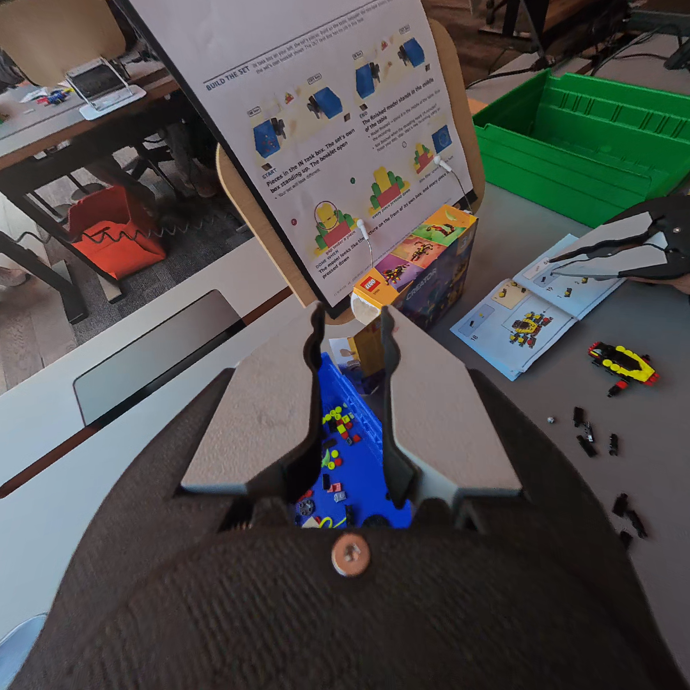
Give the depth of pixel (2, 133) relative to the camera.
about 116.5 centimeters

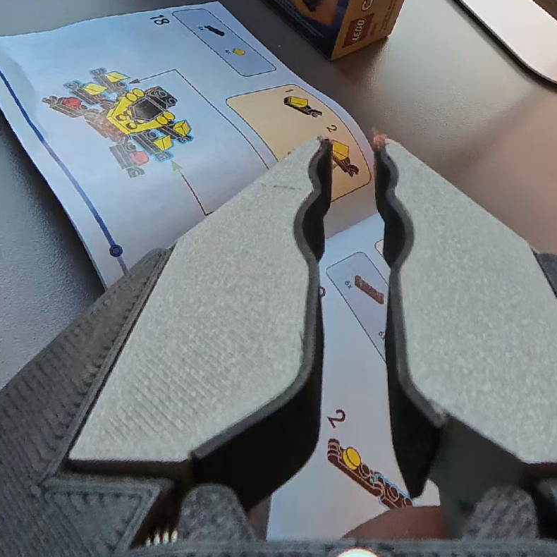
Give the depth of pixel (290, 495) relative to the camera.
about 16.2 centimeters

